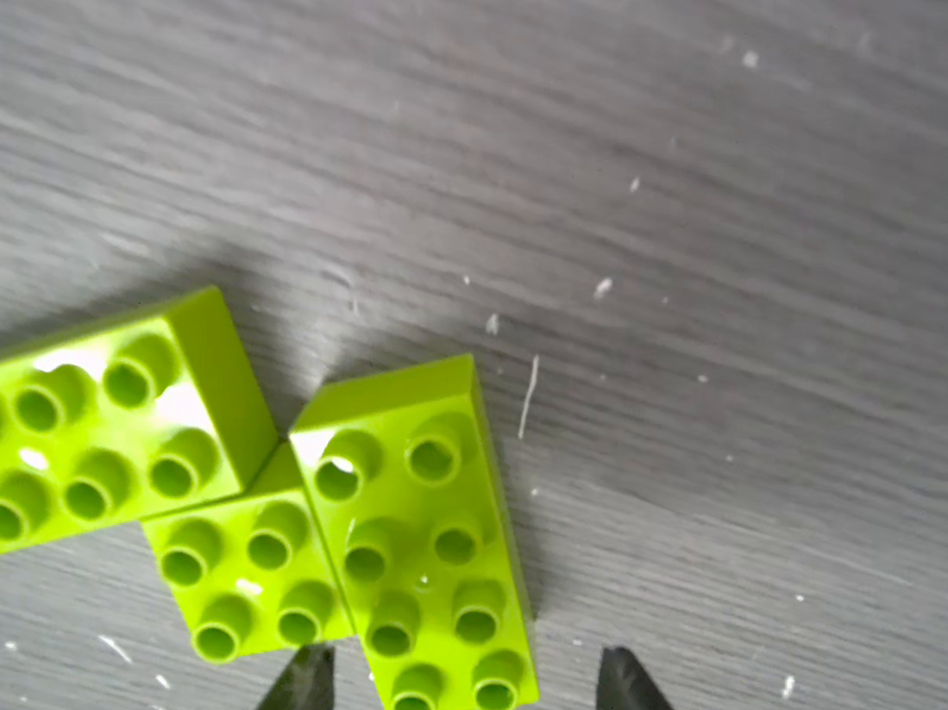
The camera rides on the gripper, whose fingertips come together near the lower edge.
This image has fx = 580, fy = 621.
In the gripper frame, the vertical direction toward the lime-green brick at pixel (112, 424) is up.
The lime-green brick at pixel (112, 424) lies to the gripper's left.
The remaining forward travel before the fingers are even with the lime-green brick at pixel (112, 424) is 0.02 m.
